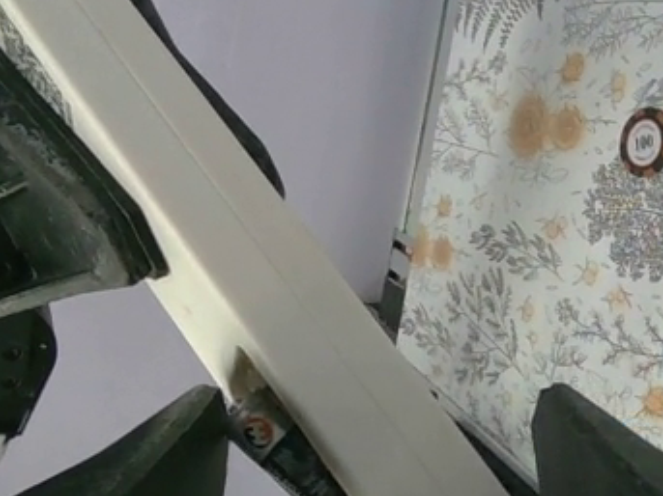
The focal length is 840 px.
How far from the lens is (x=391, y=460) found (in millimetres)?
122

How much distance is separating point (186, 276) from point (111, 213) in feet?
0.054

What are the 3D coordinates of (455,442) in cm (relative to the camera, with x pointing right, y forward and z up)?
(1.9, 12.4, -3.0)

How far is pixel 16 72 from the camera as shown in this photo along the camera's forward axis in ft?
0.549

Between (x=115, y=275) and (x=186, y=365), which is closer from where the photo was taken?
(x=115, y=275)

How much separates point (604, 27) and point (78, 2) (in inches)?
17.06

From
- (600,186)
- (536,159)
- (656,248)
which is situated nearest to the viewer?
(656,248)

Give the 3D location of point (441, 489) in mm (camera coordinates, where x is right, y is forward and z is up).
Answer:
(16, 121, -36)

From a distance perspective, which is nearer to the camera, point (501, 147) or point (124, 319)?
point (501, 147)

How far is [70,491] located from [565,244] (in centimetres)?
48.8

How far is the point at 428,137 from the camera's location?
2.421 feet

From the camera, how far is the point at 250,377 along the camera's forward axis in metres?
0.139

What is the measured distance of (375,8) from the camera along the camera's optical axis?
0.752m

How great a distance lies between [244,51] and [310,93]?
7.1 cm

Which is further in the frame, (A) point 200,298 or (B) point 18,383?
(B) point 18,383

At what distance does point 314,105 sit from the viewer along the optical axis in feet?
2.484

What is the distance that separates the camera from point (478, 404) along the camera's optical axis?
0.631 meters

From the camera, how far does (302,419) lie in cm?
12.8

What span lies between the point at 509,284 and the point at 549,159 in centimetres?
9.7

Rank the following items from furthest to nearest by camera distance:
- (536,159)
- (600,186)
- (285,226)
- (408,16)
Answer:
(408,16) > (536,159) > (600,186) > (285,226)

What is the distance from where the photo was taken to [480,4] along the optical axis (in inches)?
25.06

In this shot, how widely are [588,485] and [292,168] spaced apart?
26.62 inches

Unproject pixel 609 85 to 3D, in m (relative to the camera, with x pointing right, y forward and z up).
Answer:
(0.172, 0.512, 0.100)
